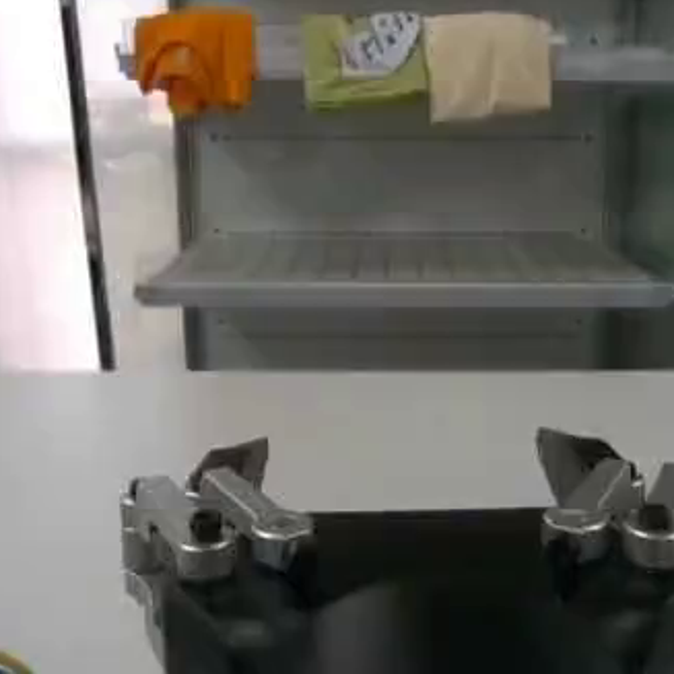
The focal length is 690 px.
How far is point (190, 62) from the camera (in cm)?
101.8
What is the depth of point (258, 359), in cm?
154.1
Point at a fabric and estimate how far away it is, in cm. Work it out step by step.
Position in the image: (487, 48)
Edge pixels: (429, 70), (550, 58)
Apparent size = √((550 - 429)² + (70 - 58)²) = 122 px
True size ≈ 18.6 cm
Distance from the camera = focal length · true size / apparent size = 690 · 18.6 / 122 = 105.2 cm
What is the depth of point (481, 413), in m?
0.52
